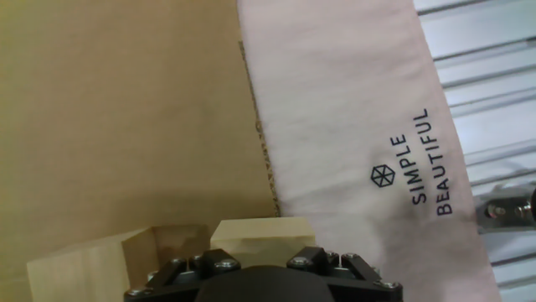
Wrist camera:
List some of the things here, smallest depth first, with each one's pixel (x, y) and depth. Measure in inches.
cardboard sheet: [116, 116]; 11.5 in
white cloth: [363, 142]; 11.6 in

